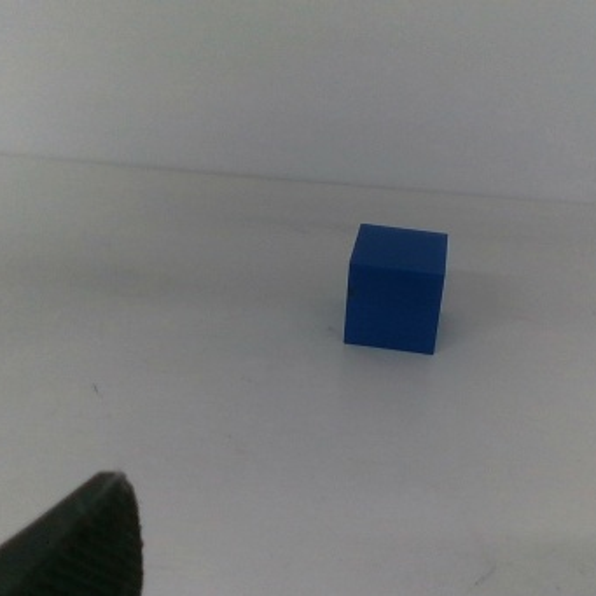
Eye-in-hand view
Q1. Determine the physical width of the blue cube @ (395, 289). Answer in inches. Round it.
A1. Best guess: 2 inches.

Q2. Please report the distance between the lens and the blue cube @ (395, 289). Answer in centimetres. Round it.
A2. 42 centimetres or so.

